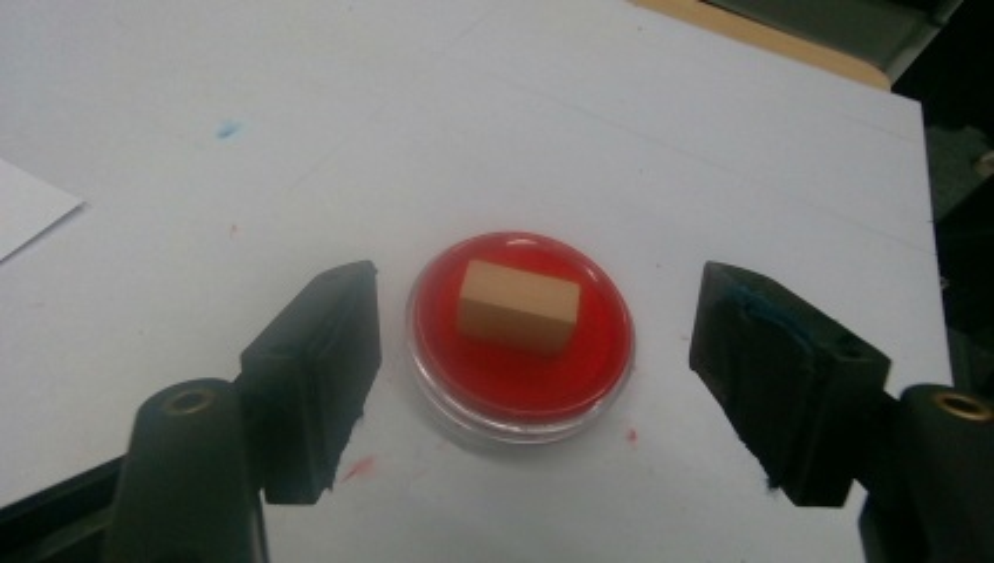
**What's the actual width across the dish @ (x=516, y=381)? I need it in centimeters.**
Close to 7.4 centimeters.

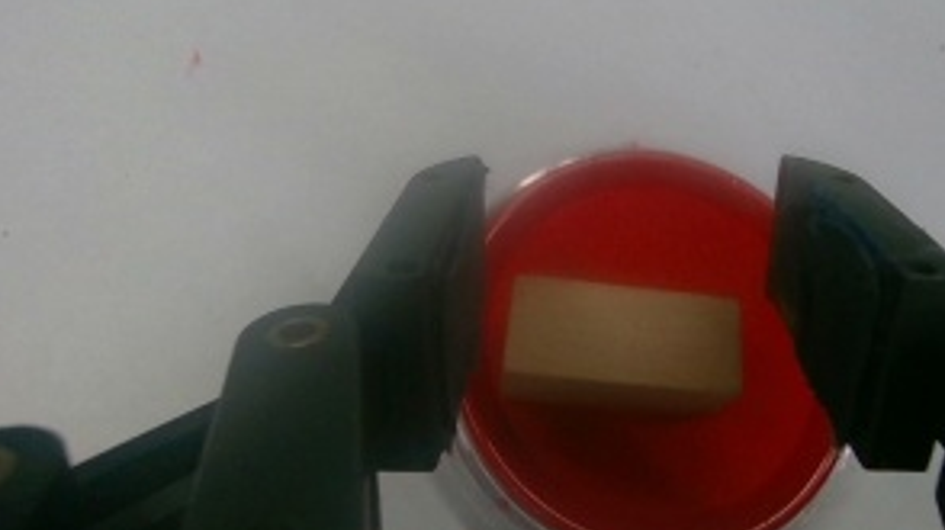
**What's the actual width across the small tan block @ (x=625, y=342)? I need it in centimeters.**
Close to 1.7 centimeters.

